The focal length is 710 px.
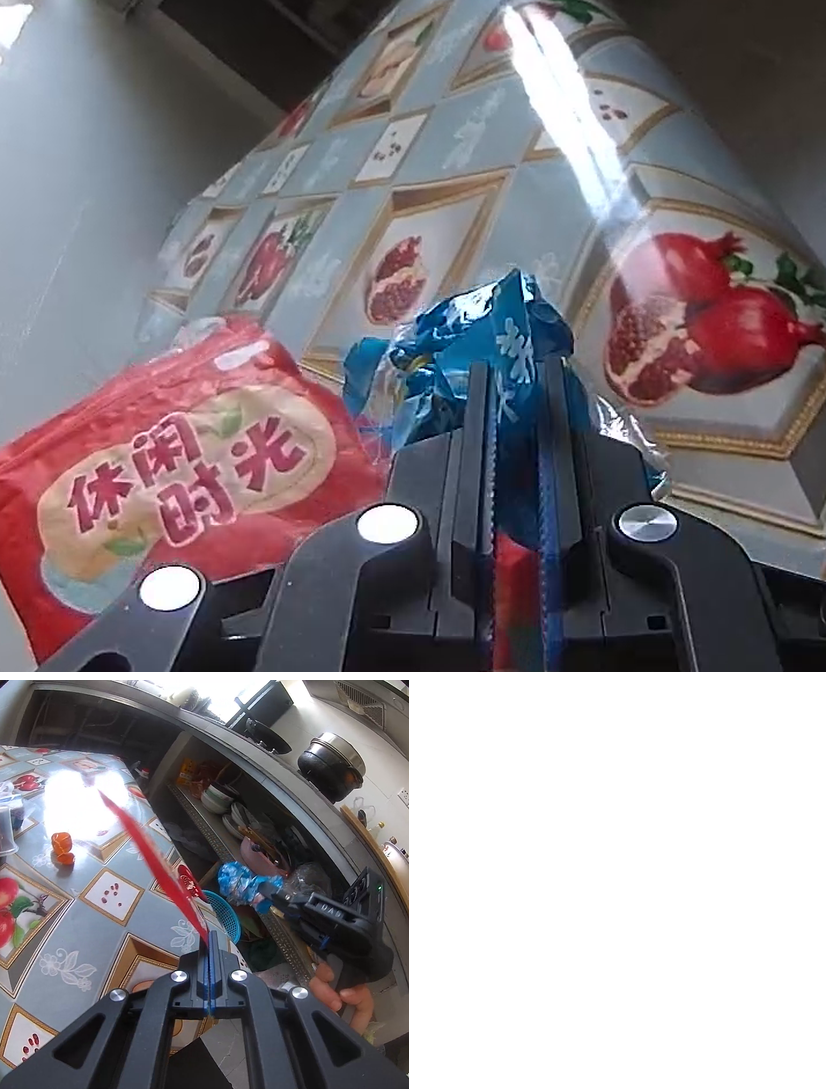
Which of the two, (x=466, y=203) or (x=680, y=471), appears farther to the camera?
(x=466, y=203)

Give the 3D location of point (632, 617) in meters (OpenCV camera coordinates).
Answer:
(0.022, 0.031, 0.070)

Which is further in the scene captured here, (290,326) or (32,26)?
(32,26)

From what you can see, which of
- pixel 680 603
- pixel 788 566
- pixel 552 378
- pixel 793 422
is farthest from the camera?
pixel 793 422

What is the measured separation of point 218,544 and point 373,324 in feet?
0.691

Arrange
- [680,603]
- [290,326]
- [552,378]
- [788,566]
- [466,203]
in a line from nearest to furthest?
[680,603]
[552,378]
[788,566]
[466,203]
[290,326]

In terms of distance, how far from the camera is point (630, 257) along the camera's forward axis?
0.261m

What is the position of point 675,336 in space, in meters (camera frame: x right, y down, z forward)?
(0.087, 0.001, 0.228)

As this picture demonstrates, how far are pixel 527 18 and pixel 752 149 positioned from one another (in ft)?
1.788

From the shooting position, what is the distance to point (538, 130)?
0.354 meters

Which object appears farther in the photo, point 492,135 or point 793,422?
point 492,135

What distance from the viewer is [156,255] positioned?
0.912 metres

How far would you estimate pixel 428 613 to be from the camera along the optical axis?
74 mm

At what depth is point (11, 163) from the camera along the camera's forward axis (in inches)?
30.56

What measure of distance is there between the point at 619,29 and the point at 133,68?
0.957 metres

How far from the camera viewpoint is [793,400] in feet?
0.618

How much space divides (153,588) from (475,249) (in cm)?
29.3

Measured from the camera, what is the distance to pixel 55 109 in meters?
0.887

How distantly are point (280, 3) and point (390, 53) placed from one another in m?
1.099

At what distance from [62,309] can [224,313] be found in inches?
11.06

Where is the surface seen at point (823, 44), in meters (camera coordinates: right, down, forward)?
(0.563, -0.389, 0.800)

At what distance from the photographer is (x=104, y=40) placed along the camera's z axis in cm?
104.8

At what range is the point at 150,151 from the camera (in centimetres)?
101.8
